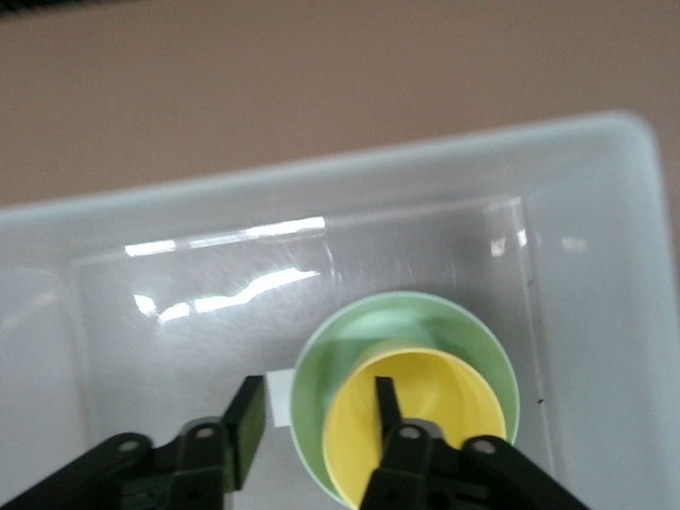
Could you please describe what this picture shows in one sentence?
A black robot gripper reaches towards a yellow cup-like container sitting inside a larger green one, in a translucent plastic bin.
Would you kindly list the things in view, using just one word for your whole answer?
Containers
How far from the camera would you say the white sticker @ (278, 396) is (cm)? Format: JSON
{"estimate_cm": 26.4}
Find the depth of the box wall @ (425, 160). Give it in cm. Format: JSON
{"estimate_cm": 16.9}
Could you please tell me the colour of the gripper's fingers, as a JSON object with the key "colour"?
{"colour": "black"}
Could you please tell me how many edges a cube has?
A cube has 12 edges.
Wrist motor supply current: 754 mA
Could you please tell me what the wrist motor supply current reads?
The wrist motor supply current reads 754 mA.
I need the actual distance from the box wall @ (425, 160) to the white sticker @ (278, 396), not the on-screen one. Give it in cm. Format: JSON
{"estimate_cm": 17.7}
